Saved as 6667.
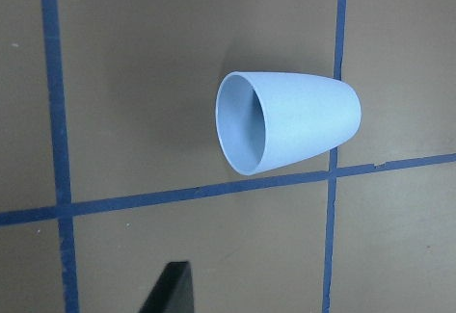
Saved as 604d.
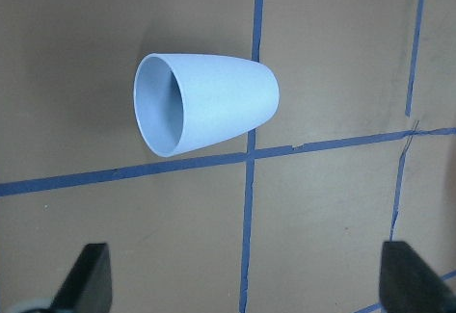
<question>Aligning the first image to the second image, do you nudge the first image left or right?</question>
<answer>Left</answer>
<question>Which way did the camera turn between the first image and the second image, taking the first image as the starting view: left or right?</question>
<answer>Right</answer>
